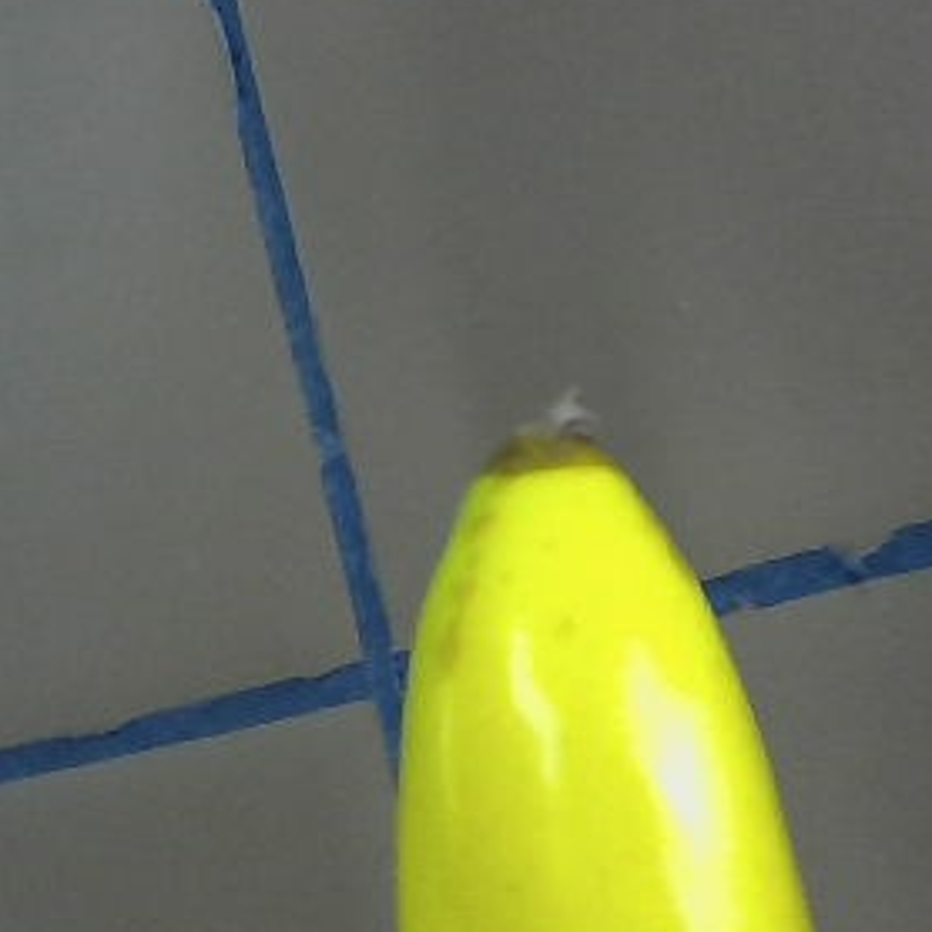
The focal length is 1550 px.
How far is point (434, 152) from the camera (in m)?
0.407
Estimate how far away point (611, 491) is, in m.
0.156
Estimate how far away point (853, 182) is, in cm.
35.5
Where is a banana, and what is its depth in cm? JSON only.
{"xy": [601, 903], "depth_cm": 12.9}
